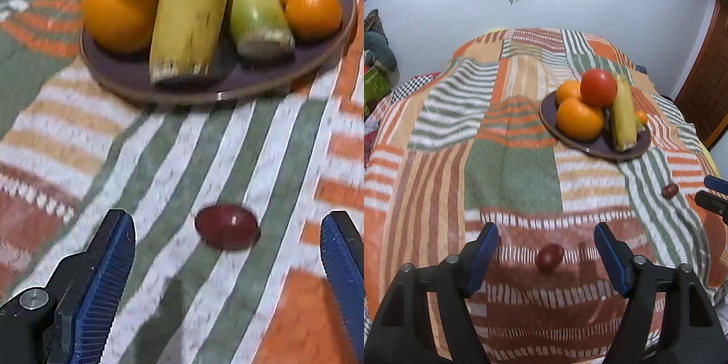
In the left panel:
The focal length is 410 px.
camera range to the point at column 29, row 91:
0.271 m.
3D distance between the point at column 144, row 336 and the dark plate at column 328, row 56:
0.174 m.
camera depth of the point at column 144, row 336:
0.150 m.
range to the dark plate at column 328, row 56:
0.212 m.
